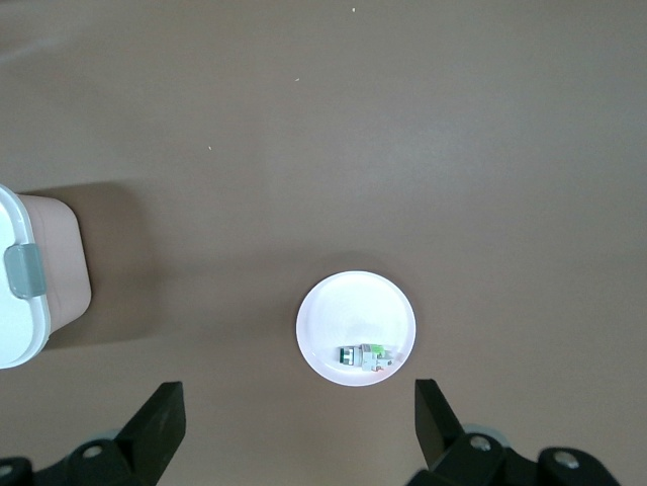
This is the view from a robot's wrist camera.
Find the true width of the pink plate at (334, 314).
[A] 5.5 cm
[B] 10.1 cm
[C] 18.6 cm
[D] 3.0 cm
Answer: [C]
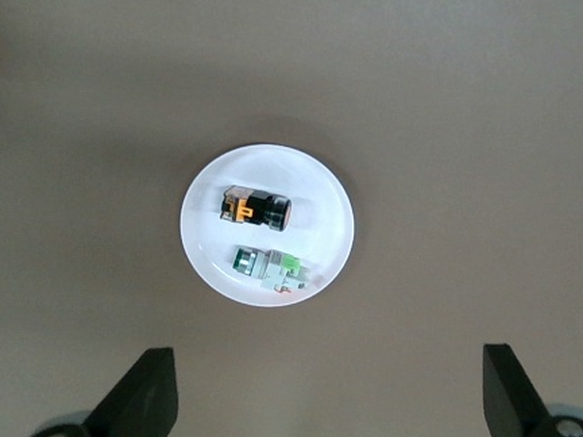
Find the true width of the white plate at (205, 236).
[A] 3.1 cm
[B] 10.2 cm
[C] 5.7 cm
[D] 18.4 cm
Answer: [D]
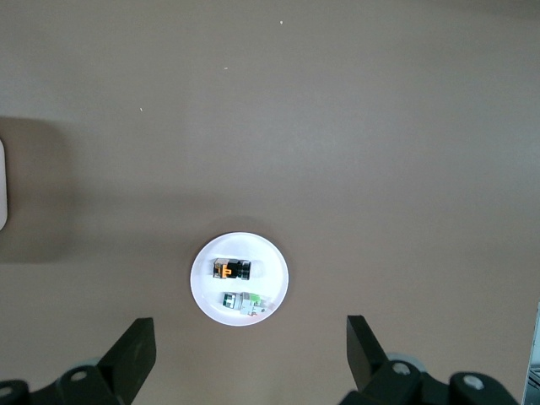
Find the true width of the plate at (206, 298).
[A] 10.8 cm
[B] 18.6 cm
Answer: [B]
